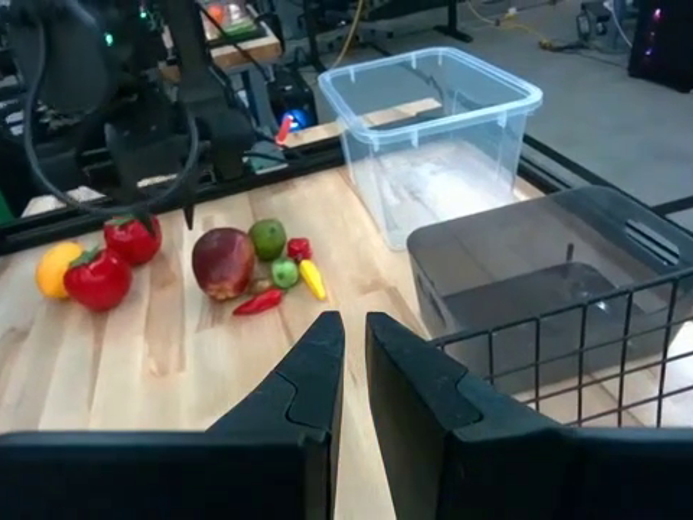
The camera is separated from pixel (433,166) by 47 centimeters.
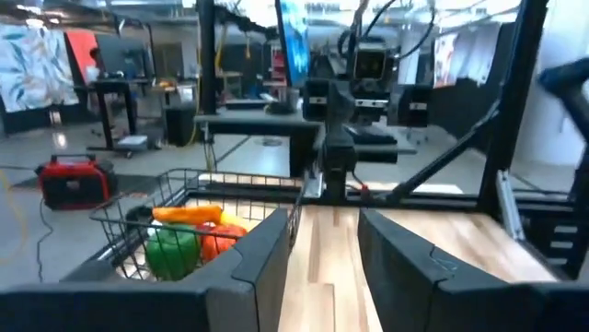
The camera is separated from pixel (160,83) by 371 centimeters.
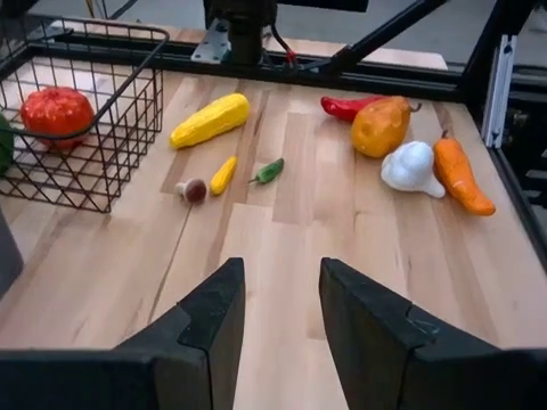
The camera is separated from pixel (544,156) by 63 centimeters.
